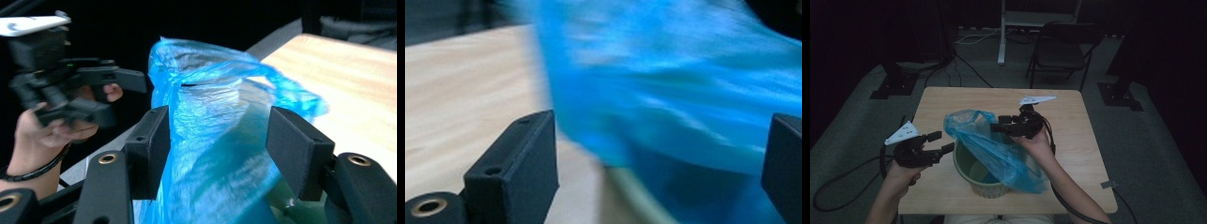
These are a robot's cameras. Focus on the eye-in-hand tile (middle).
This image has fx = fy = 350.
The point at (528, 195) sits 0.079 m from the camera.
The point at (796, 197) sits 0.084 m from the camera.
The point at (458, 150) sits 0.395 m from the camera.
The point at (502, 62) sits 0.532 m from the camera.
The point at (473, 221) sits 0.069 m from the camera.
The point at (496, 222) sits 0.070 m from the camera.
